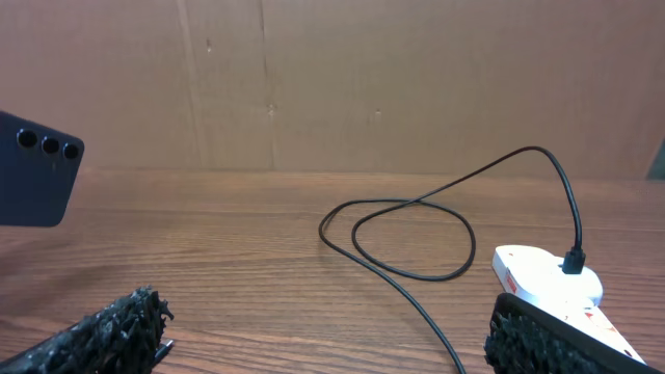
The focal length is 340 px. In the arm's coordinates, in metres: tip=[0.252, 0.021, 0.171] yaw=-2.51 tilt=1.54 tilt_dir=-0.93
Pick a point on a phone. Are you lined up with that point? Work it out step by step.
Phone: pixel (40, 151)
Spot straight below the gripper: below the image
Offset right in the image ≈ -0.212 m
Offset up in the image ≈ 0.156 m
Image right, in the arm's axes = (cos(yaw), sin(yaw)) = (cos(-2.51), sin(-2.51)) = (-0.807, -0.590)
Image up, in the arm's axes = (-sin(yaw), cos(yaw)) = (0.590, -0.807)
Move = offset right · image right + offset up · image up = -0.212 · (-0.807, -0.590) + 0.156 · (0.590, -0.807) = (0.263, -0.001) m
Goal = tip + move = (0.252, 0.021) + (0.263, -0.001) = (0.515, 0.020) m
Length of the move = √(0.263² + (-0.001)²) = 0.263 m
Lined up (within 0.02 m)? 0.263 ≥ 0.02, so no
